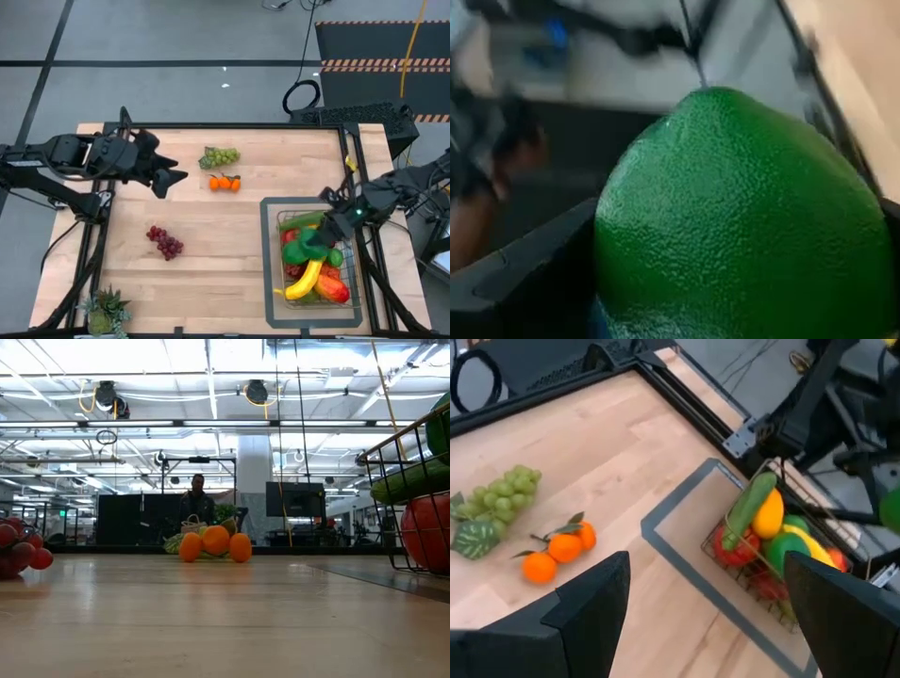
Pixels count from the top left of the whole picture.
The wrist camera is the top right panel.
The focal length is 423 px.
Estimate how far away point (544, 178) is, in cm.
216.1
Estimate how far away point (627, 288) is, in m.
0.082
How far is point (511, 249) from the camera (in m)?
0.075
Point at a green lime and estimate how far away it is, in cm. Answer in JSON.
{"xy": [743, 236], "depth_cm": 7.6}
